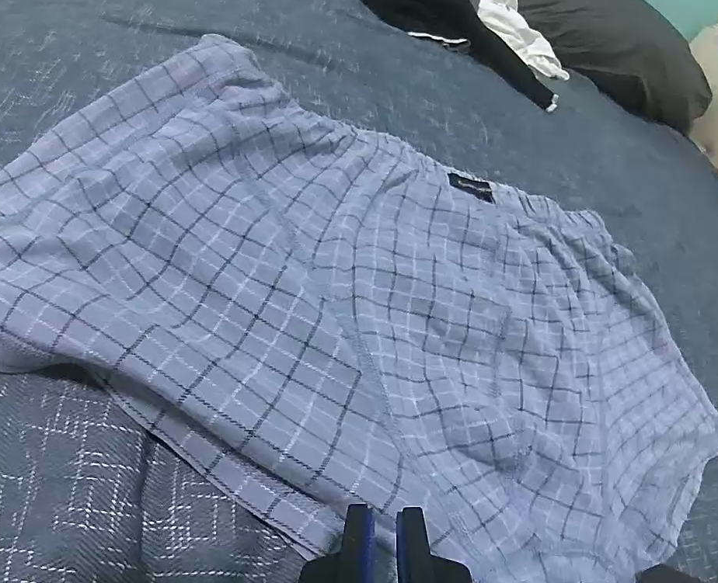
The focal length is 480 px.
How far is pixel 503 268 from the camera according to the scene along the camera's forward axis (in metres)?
0.252

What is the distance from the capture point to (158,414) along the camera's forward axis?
13.4 cm

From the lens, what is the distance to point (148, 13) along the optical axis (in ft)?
0.951

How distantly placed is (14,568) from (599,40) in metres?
1.120

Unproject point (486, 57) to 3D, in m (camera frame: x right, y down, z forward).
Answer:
(0.157, -0.314, 0.560)

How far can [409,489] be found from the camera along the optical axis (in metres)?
0.149

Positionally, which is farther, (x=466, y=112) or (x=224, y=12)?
(x=466, y=112)

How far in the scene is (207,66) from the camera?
0.212m

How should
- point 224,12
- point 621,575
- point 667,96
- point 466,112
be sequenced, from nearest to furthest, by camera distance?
point 621,575, point 224,12, point 466,112, point 667,96

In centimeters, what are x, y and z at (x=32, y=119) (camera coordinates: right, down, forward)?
(-15.5, -9.3, 18.3)

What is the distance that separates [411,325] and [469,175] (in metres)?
0.146

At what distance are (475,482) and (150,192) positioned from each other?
6.73 inches

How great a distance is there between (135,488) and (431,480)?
100 mm

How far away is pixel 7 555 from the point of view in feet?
0.284

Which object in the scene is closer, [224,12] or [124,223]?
[124,223]

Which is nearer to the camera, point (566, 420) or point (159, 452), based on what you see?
point (159, 452)

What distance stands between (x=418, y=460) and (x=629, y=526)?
0.420 feet

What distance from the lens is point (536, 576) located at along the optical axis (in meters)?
0.148

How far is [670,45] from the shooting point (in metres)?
0.844

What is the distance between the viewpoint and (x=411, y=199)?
25.0 cm

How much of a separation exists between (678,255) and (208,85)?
0.530 meters

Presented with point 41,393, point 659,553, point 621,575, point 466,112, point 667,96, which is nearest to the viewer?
point 41,393

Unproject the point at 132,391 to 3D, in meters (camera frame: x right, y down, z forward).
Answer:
(-0.070, 0.028, 0.133)
